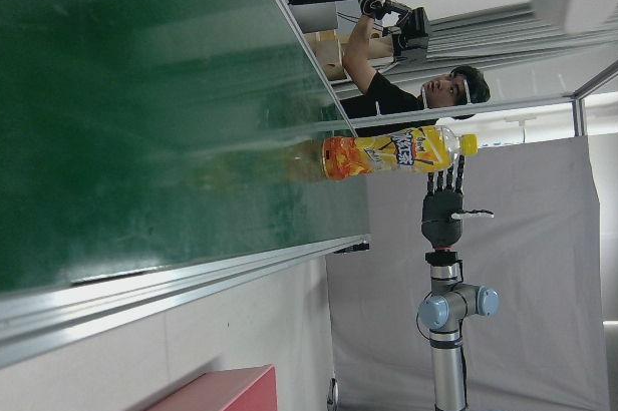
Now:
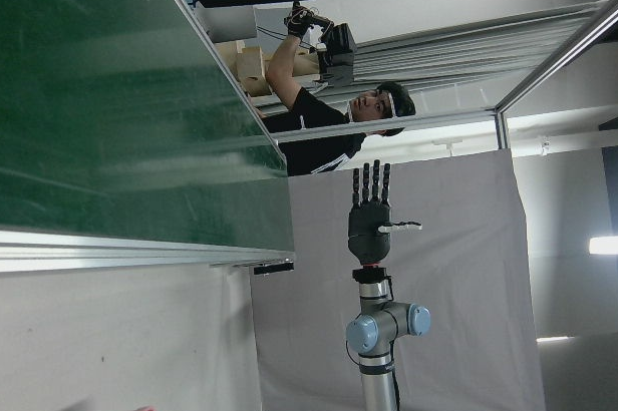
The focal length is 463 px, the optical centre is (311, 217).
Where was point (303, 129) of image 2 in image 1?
[379, 116]
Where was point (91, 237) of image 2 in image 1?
[279, 251]
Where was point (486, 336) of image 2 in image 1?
[551, 318]
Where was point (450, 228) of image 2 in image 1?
[521, 213]
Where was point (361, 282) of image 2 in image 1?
[433, 264]
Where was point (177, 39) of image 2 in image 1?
[305, 78]
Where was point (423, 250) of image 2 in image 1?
[493, 234]
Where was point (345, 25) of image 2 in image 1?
[422, 9]
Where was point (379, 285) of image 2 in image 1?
[450, 267]
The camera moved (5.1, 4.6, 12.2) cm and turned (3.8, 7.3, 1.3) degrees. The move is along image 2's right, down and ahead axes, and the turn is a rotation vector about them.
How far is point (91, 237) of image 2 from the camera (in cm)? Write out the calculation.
Same point in image 1: (279, 251)
Lens distortion: small
With the camera's turn undone = (279, 251) rotated by (-3.8, -7.3, -1.3) degrees = (220, 284)
Shift in x = 220 - 91 = 129 px
Pixels from centre = 220 - 311 = -91 px
Depth = (focal length * move right - pixels from centre * move ahead) / shift = (463 * 5.1 - (-91) * 12.2) / 129 = (2361.3 - (-1110.2)) / 129 = 3471.5 / 129 = 26.9 cm
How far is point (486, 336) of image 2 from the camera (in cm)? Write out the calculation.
Same point in image 1: (551, 318)
Lens distortion: small
With the camera's turn undone = (551, 318) rotated by (-3.8, -7.3, -1.3) degrees = (486, 339)
Shift in y = 339 - 336 = 3 px, too small to triangulate
Depth: about 152.5 cm
